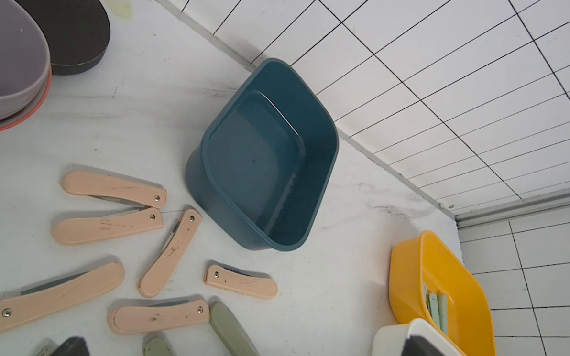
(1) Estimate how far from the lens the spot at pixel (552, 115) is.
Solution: Approx. 62.6 centimetres.
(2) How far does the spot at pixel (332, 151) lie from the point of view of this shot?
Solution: Approx. 48.4 centimetres.
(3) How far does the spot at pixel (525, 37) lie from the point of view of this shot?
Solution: Approx. 50.3 centimetres.
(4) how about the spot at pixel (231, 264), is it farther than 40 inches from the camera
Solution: No.
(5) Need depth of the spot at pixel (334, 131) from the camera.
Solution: Approx. 49.5 centimetres.
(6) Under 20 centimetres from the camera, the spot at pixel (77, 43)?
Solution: No.
